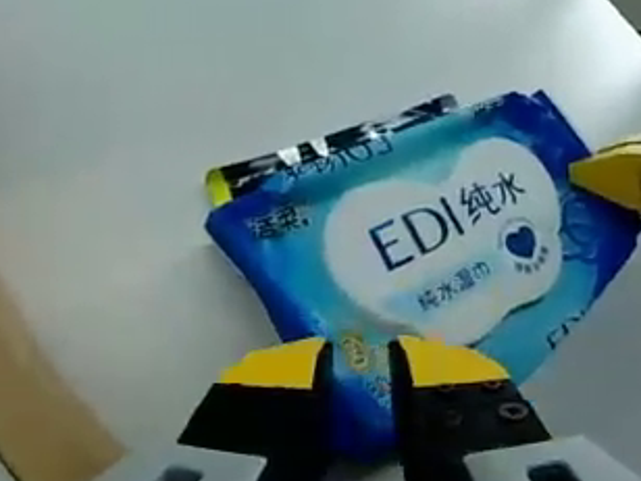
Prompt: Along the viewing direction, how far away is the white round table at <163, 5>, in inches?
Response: 8.6 inches

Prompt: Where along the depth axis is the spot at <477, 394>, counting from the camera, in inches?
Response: 3.3 inches

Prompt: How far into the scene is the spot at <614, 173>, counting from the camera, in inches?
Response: 6.4 inches

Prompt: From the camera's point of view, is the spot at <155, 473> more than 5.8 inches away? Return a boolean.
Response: false

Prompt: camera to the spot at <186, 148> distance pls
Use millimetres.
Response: 191 millimetres

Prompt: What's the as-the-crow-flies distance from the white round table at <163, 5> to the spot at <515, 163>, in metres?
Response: 0.211 metres

